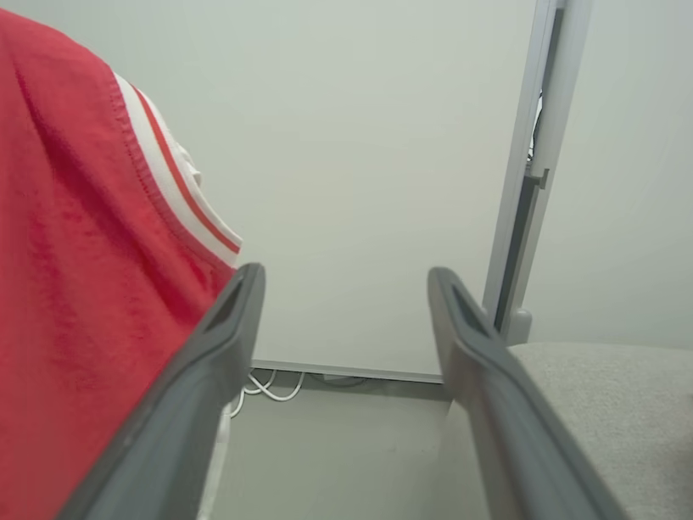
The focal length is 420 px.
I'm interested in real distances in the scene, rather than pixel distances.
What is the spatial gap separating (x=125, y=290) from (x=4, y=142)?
0.221 ft

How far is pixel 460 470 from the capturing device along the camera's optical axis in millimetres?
417

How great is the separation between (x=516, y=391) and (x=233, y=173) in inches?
28.11

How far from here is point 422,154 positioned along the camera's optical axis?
27.06 inches

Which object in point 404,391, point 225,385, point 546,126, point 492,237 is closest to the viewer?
point 225,385

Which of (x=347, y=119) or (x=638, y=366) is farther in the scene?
(x=347, y=119)

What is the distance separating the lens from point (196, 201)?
18.6cm

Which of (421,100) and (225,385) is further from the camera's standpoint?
(421,100)

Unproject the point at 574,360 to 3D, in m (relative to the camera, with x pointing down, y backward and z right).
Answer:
(0.107, -0.441, 0.244)

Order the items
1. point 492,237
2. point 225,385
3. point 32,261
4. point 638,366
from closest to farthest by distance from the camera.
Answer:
point 225,385 → point 32,261 → point 638,366 → point 492,237

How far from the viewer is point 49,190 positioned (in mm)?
146

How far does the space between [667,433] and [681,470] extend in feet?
0.137

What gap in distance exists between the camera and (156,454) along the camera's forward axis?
6.1 centimetres

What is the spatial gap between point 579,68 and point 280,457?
0.807 m

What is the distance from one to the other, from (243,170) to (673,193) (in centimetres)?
72.3

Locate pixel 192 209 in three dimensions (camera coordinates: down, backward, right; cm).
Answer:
(-2.3, -18.5, -6.9)

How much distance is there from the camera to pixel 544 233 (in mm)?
719

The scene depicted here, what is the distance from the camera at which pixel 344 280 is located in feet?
2.576

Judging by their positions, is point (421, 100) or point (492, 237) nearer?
point (421, 100)

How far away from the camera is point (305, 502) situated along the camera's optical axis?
0.666m

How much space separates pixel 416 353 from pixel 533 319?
0.232 m

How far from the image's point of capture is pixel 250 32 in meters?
0.640

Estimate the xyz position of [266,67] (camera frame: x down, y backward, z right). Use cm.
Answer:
(-30.6, -65.7, -12.7)
